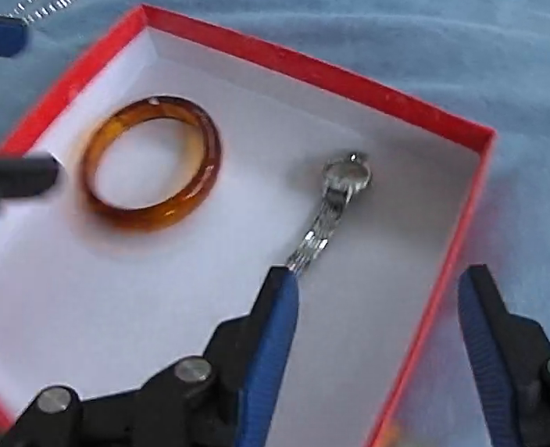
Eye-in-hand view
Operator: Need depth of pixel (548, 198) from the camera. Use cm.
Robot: 19.6 centimeters
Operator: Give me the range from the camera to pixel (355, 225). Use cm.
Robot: 21.2 centimeters
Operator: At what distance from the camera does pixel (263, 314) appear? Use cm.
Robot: 9.9 centimeters
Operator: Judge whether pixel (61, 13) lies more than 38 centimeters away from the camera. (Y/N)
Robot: N
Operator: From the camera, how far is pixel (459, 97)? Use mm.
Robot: 228 millimeters
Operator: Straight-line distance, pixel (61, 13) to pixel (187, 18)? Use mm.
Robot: 130 millimeters
